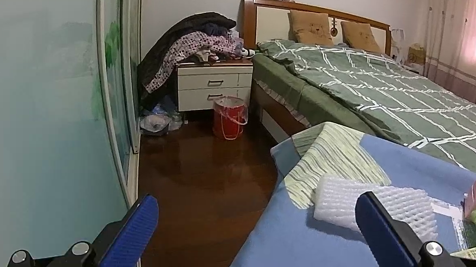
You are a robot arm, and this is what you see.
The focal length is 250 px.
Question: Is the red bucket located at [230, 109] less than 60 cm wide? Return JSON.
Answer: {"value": true}

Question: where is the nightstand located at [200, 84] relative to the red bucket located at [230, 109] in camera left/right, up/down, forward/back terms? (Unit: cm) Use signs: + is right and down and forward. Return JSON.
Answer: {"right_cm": -22.3, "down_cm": -19.3, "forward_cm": 1.6}

